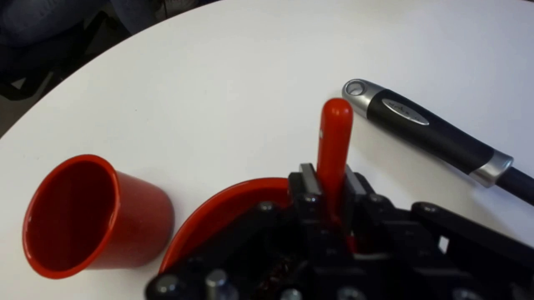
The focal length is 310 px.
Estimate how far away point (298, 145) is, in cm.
27.9
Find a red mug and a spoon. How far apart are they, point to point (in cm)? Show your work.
Red mug: pixel (142, 220), depth ≈ 24.1 cm
Spoon: pixel (335, 133), depth ≈ 13.7 cm
Difference in the image plane ≈ 14.4 cm
Depth difference = 24.1 - 13.7 = 10.4 cm
Distance = sqrt(difference in the image plane^2 + depth difference^2) = sqrt(14.4^2 + 10.4^2) = 17.8 cm
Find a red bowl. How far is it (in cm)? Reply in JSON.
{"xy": [225, 206], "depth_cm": 22.9}
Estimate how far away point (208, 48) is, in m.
0.355
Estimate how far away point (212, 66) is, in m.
0.344
